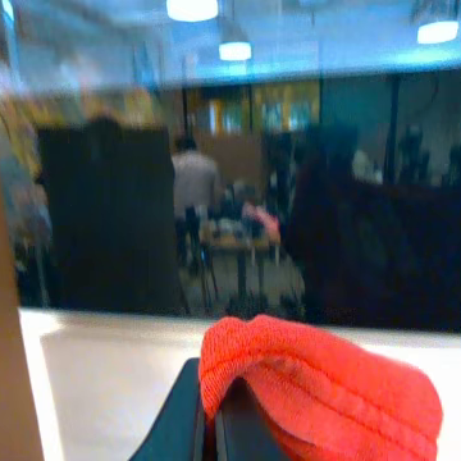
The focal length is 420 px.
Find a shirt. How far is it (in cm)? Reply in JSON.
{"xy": [195, 167], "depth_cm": 79.3}
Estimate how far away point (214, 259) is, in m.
0.813
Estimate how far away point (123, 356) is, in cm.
79.2
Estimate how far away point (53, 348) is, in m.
0.825
